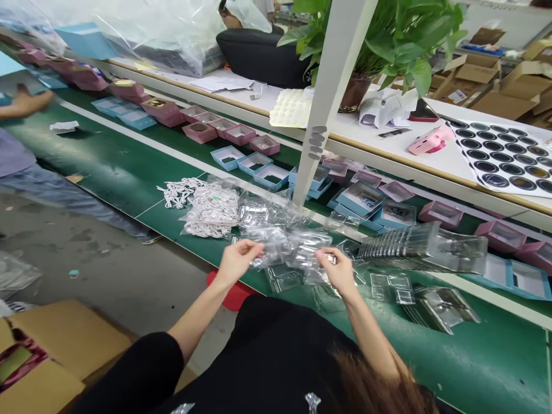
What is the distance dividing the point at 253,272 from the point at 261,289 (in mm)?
80

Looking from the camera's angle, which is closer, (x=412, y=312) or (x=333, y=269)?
(x=333, y=269)

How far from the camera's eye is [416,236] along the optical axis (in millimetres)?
405

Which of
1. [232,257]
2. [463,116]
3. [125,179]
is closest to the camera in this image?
[232,257]

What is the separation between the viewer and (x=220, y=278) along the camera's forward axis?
0.338 metres

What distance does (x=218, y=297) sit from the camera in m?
0.332

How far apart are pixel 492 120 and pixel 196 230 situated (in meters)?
1.017

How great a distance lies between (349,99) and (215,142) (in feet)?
3.181

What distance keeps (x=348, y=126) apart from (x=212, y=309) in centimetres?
57.0

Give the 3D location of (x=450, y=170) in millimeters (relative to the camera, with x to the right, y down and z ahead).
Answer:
(355, -99, 338)

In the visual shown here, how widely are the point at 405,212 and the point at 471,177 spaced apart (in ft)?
1.376

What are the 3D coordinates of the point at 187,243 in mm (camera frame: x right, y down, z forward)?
(-347, 193, 746)

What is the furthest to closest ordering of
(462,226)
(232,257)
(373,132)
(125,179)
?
1. (125,179)
2. (462,226)
3. (373,132)
4. (232,257)

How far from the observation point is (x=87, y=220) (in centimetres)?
200.3

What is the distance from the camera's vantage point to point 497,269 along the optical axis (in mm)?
653

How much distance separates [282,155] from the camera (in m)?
1.020

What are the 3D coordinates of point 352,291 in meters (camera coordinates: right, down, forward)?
(0.149, 0.215, 0.337)

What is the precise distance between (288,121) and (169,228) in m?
0.706

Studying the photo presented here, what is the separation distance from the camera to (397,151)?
14.31 inches

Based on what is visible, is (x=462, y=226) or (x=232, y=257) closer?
(x=232, y=257)

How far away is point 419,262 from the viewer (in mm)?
399

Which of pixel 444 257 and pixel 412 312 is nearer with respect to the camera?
pixel 444 257

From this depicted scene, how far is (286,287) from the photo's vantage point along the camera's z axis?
23.66 inches
